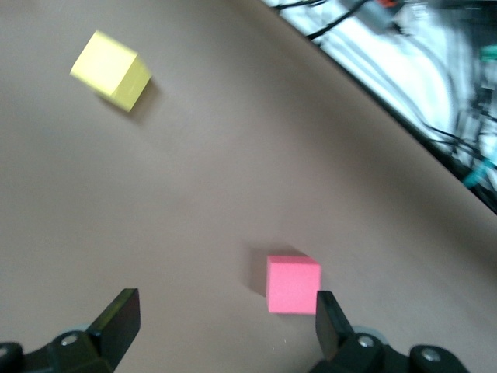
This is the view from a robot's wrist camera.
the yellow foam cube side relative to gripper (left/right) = left
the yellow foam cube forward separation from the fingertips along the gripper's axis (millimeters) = 232
